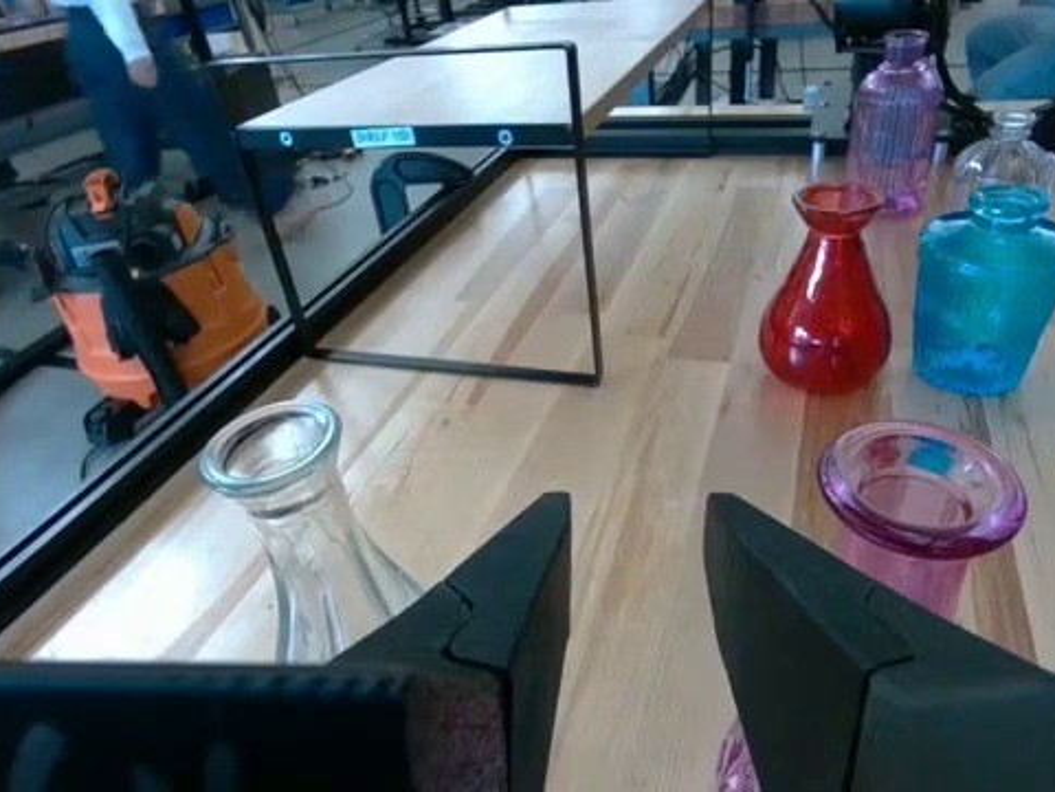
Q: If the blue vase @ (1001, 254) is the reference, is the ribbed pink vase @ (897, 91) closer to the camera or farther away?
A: farther
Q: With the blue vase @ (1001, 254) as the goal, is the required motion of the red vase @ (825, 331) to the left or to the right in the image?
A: right
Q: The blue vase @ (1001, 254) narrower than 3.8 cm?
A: no
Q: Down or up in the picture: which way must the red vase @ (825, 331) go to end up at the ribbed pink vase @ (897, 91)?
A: up
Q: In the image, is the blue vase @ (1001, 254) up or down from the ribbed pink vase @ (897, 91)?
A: down
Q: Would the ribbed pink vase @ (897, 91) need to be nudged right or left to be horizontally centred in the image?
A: left
